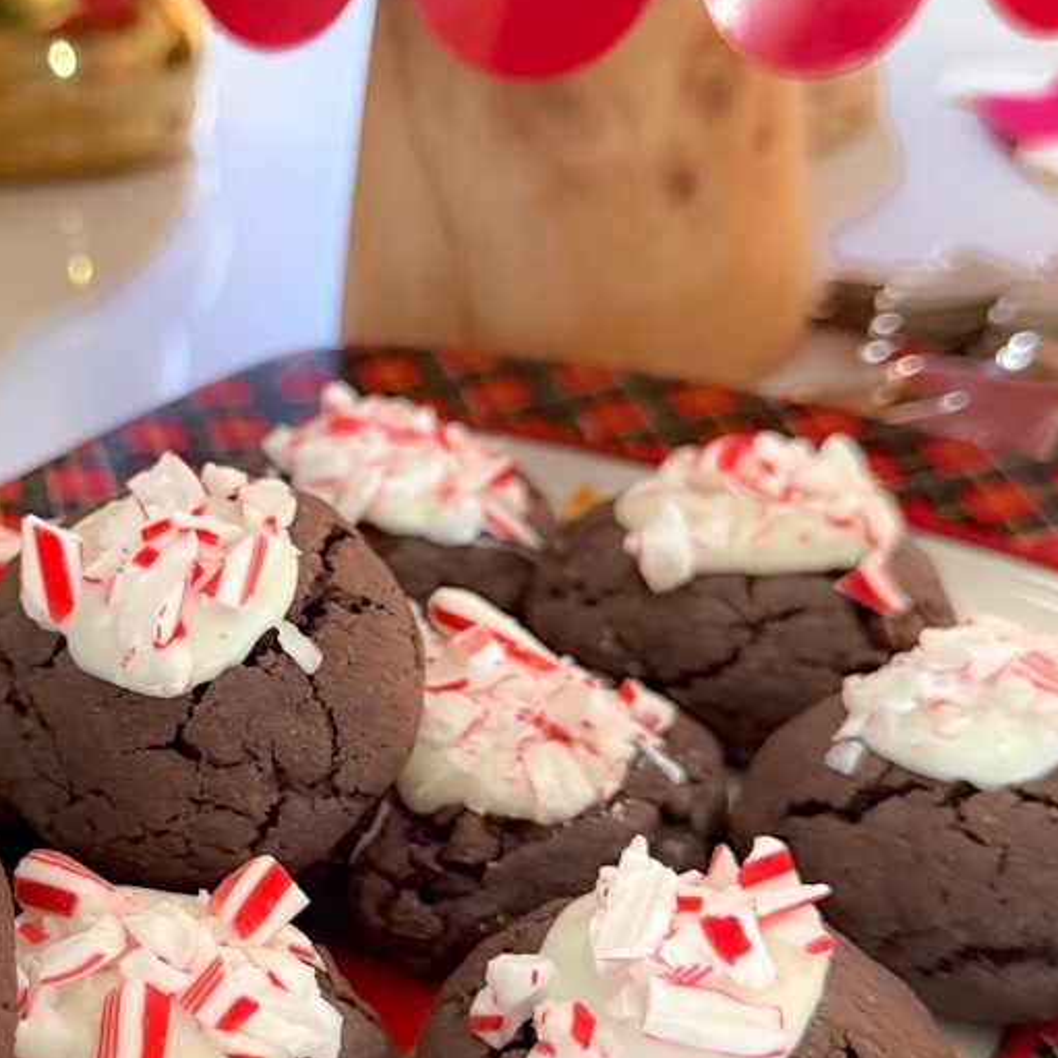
The estimated depth of the wooden pedestal base from the camera is 591mm.
The camera sees point (1009,408) at a depth of 586mm.
The distance of the wooden pedestal base at (580,201) from point (901,593) is about 157mm.
